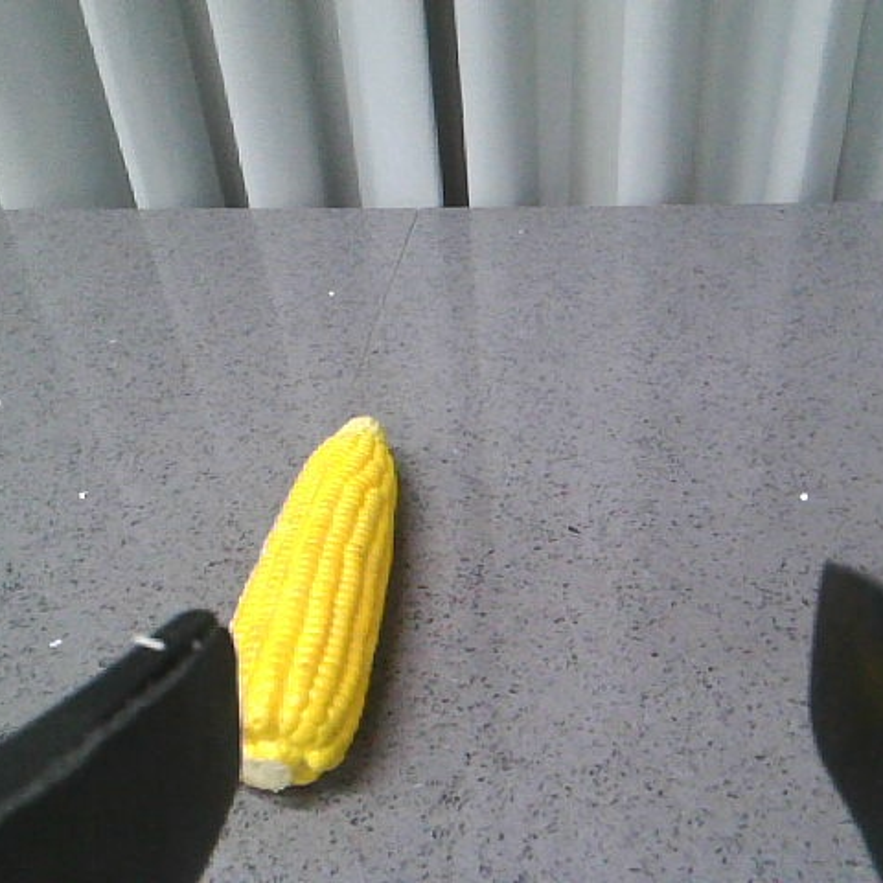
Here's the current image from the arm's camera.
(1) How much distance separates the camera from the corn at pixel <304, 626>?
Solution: around 30.0 centimeters
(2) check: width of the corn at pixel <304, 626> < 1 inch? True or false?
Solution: false
